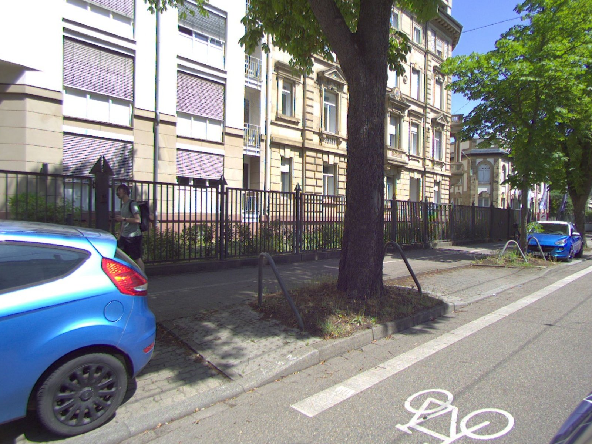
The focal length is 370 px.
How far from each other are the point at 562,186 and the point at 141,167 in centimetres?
1971

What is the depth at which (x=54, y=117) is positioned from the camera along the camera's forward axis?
11.6 m

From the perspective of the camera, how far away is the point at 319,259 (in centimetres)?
1098

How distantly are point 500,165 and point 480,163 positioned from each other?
1875 millimetres

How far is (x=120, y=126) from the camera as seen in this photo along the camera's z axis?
12.9 m

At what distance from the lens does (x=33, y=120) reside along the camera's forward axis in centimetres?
1124

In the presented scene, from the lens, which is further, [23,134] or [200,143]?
[200,143]

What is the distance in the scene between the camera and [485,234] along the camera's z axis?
20479 mm

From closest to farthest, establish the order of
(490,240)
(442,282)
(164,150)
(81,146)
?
(442,282) < (81,146) < (164,150) < (490,240)

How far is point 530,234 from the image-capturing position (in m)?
12.3

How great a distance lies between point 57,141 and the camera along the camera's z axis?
1166 cm

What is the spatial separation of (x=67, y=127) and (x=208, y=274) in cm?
770

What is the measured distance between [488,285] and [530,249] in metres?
7.30

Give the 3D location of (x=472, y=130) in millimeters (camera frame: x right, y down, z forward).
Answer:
(5895, -2954, 12187)

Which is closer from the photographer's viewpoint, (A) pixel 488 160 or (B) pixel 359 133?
(B) pixel 359 133

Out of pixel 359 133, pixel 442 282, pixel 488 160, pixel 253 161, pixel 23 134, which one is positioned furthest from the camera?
pixel 488 160

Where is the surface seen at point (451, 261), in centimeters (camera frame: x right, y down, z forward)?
(488, 120, 1148)

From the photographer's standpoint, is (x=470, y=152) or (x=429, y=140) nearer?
(x=429, y=140)

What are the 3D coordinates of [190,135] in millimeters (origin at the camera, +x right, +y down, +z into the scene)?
(-4263, -3360, 14875)

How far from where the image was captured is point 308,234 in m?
11.2

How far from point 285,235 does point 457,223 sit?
1091cm

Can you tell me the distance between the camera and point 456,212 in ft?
58.4

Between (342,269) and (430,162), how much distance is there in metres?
24.2
